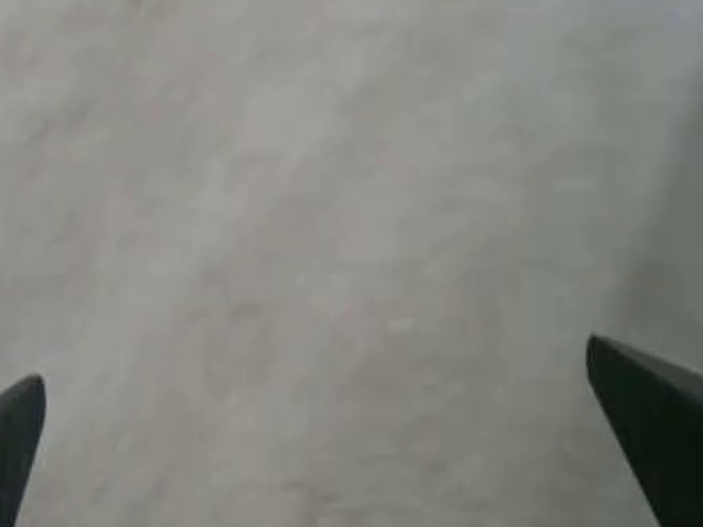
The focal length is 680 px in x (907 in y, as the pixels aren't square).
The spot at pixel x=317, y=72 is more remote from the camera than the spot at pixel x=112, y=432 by 8.3 centimeters.
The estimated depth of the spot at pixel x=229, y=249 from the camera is 25.0 centimeters.
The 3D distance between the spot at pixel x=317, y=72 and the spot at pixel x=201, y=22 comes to 5.1 centimeters.
